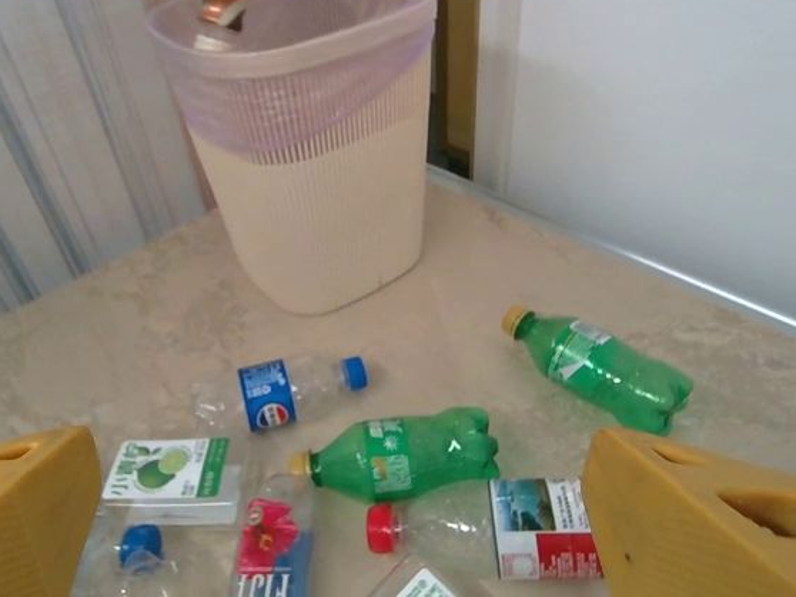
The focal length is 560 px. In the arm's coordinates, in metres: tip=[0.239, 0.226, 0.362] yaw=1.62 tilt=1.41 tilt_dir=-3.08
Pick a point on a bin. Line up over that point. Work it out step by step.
Bin: pixel (311, 197)
Spot straight below the gripper: below the picture
Offset right in the picture ≈ -0.047 m
Offset up in the picture ≈ 0.400 m
Picture right, in the arm's axes = (cos(yaw), sin(yaw)) = (cos(1.62), sin(1.62)) = (-0.049, 0.999)
Picture up, in the arm's axes = (-sin(yaw), cos(yaw)) = (-0.999, -0.049)
Move = offset right * picture right + offset up * picture up = -0.047 * (-0.049, 0.999) + 0.400 * (-0.999, -0.049) = (-0.397, -0.067) m
Goal = tip + move = (0.239, 0.226) + (-0.397, -0.067) = (-0.158, 0.159) m
Length of the move = sqrt((-0.397)^2 + (-0.067)^2) = 0.403 m
Lined up to begin with (within 0.02 m)? 0.403 >= 0.02, so no
